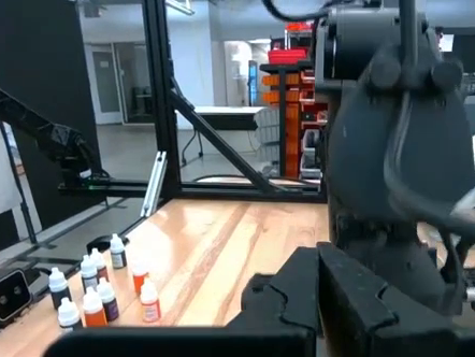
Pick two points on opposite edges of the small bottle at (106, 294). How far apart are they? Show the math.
Physical span ≈ 4.7 cm
Edge pixels: (101, 279), (115, 319)
Span in pixels = √((115 - 101)² + (319 - 279)²) = 42 px
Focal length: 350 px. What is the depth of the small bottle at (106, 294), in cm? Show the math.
Distance from the camera = focal length × physical span / span in pixels = 350 × 4.7 / 42 = 39.2 cm
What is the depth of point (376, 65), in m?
0.151
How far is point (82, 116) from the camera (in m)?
2.924
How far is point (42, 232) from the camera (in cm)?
257.9
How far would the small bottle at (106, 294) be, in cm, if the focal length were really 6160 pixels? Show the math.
Distance from the camera = focal length × physical span / span in pixels = 6160 × 4.7 / 42 = 689.3 cm
